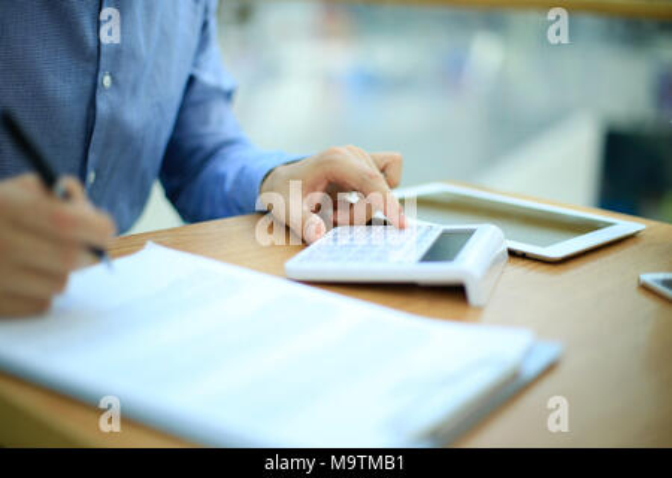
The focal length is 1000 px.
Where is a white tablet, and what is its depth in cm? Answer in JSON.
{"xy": [518, 221], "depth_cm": 89.0}
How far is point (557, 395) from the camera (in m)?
0.63
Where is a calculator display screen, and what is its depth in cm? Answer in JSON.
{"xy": [447, 247], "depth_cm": 77.0}
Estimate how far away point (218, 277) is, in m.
0.71
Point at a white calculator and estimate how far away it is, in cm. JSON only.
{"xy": [406, 257], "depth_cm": 75.8}
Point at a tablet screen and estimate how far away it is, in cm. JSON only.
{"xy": [505, 218], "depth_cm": 89.7}
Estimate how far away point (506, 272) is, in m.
0.78
